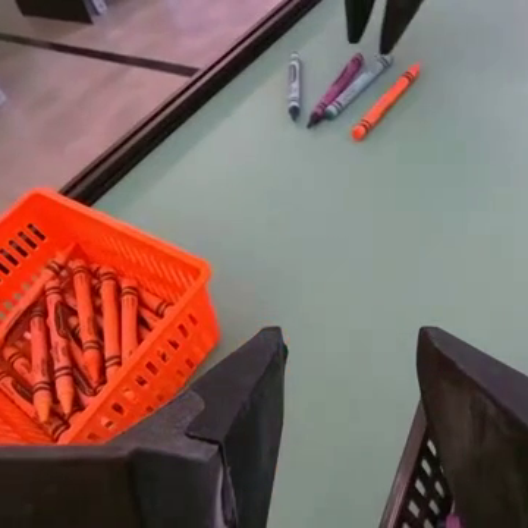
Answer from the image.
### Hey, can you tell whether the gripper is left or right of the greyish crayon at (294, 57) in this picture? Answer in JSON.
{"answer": "right"}

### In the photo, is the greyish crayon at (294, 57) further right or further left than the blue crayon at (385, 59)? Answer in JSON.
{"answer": "left"}

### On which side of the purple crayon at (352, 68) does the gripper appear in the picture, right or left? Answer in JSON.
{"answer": "left"}

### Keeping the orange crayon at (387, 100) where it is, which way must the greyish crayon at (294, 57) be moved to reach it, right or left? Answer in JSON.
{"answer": "right"}

